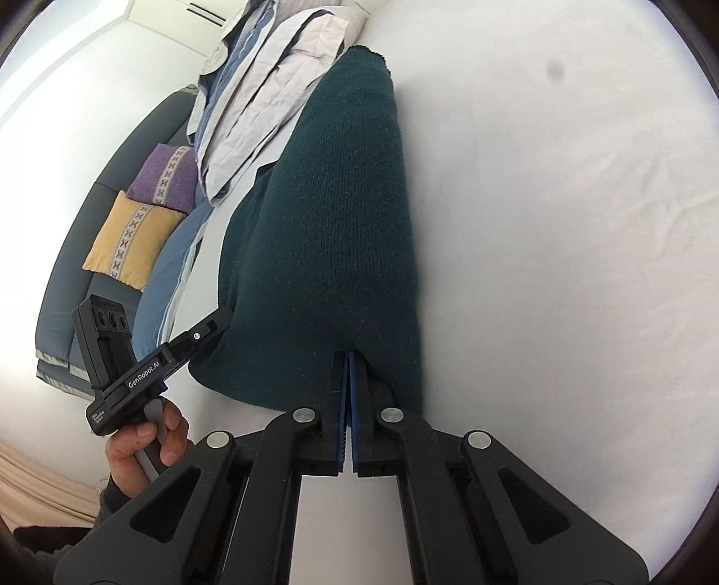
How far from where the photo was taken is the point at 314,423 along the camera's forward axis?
0.251ft

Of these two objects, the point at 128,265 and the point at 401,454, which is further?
the point at 128,265

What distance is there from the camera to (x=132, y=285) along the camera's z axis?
997 mm

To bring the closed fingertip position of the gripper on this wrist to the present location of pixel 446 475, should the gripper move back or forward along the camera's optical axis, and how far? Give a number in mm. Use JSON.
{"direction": "back", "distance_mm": 77}

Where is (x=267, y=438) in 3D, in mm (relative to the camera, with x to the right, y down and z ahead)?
(-25, 41, 67)

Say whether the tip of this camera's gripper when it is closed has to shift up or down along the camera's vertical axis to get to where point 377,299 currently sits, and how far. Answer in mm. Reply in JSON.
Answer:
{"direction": "up", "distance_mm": 34}

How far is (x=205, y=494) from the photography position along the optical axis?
0.043 meters

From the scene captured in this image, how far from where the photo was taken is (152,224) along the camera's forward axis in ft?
3.462

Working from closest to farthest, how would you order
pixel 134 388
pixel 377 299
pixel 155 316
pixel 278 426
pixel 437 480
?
pixel 437 480 → pixel 278 426 → pixel 377 299 → pixel 134 388 → pixel 155 316

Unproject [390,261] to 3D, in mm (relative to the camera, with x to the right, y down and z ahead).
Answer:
(16, -15, 123)

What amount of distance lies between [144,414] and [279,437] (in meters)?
0.216

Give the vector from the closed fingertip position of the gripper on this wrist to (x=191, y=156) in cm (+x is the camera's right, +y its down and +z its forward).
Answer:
(-91.2, -79.8, 107.4)

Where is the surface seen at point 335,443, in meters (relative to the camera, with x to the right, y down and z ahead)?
(-0.006, 0.043, 0.071)

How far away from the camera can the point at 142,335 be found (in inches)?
31.63

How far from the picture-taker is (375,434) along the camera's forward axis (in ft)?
0.241

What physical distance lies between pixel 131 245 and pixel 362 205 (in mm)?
1385

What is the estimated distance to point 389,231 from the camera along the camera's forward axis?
0.127 metres

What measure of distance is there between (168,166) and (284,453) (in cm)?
162.2

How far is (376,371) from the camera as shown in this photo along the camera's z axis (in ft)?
0.374

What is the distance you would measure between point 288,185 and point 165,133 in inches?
78.25

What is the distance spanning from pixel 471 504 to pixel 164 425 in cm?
26.6

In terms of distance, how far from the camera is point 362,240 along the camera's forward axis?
124mm

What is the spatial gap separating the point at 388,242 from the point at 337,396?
0.072 m

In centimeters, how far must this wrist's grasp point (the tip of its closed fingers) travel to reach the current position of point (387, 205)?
8.1

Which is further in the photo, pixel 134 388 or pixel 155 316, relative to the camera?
pixel 155 316

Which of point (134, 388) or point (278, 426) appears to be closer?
point (278, 426)

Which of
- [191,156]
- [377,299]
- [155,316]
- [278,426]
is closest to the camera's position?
[278,426]
